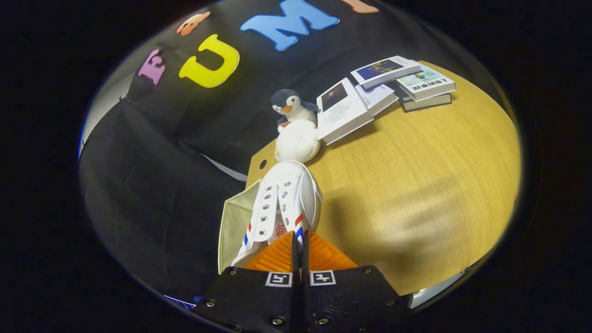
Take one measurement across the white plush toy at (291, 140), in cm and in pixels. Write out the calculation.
Real span: about 14.0 cm
Endpoints: (276, 139), (320, 142)
Span in pixels = sqrt((320 - 276)^2 + (142 - 139)^2) = 44 px
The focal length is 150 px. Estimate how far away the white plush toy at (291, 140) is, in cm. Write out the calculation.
Depth = focal length * real span / span in pixels = 150 * 14.0 / 44 = 47.7 cm
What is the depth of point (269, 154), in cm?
75.7
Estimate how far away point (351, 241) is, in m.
0.288
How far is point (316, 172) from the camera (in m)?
0.466
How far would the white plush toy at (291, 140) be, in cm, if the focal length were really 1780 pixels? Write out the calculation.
Depth = focal length * real span / span in pixels = 1780 * 14.0 / 44 = 566.4 cm
